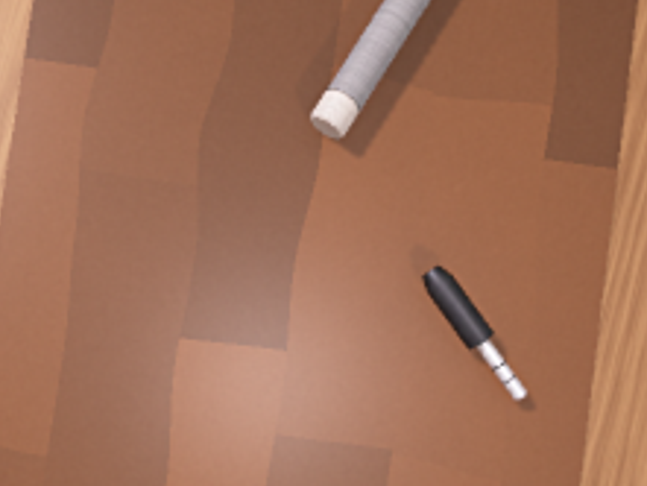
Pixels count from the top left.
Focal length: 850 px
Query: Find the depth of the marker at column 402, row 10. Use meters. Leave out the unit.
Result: 0.390
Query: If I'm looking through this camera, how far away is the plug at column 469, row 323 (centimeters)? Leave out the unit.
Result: 37.4
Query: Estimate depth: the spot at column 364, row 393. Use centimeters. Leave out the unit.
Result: 37.4
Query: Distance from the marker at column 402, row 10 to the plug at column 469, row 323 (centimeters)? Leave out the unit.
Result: 13.8
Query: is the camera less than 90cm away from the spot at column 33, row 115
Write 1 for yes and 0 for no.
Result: 1
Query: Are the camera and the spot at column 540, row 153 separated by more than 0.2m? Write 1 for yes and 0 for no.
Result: 1
